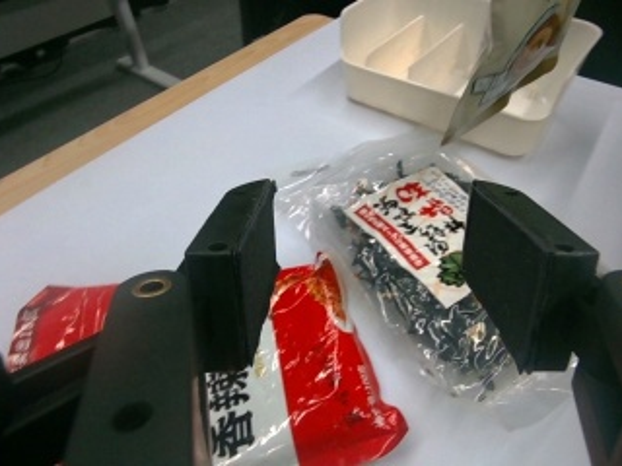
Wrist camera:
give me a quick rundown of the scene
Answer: A black two-finger gripper is over a white tabletop with a wooden edge. On the table are red snack packets, a clear plastic bag of dark flakes with a printed label, and a cream plastic container with dividers at the back. Part of another packet hangs into view near the container.
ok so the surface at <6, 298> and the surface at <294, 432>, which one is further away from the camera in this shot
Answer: the surface at <6, 298>
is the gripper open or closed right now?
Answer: The gripper is open.
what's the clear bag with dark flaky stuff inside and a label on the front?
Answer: A bag of dried food, possibly seaweed
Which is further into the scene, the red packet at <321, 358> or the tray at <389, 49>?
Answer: the tray
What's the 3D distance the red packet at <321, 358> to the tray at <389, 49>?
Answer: 0.359 meters
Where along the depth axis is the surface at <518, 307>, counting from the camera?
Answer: 0.085 meters
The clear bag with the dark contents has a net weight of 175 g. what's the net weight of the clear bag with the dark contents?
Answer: Its net weight is 175 g.
